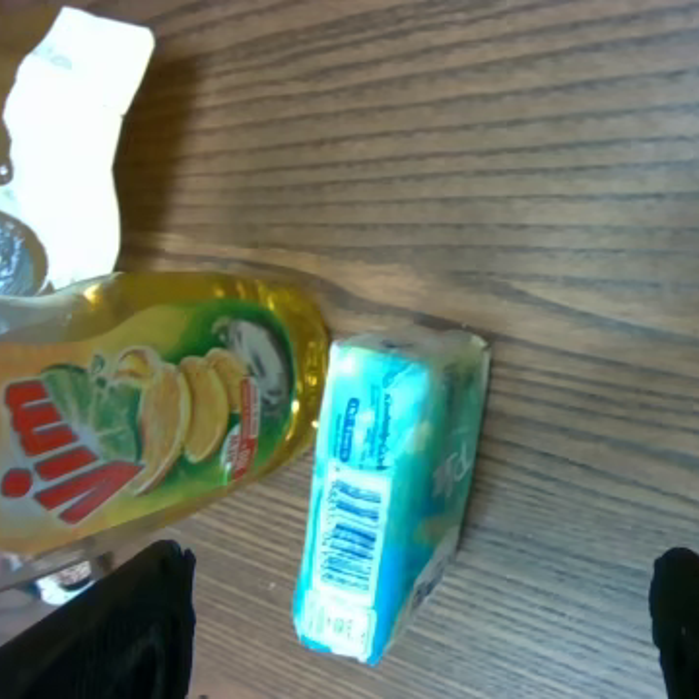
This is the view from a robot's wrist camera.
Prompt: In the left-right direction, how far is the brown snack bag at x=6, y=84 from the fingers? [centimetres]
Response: Left by 13.9 cm.

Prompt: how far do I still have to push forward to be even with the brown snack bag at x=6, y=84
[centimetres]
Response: ~14.2 cm.

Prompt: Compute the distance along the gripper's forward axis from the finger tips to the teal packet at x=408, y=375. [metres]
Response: ~0.051 m.

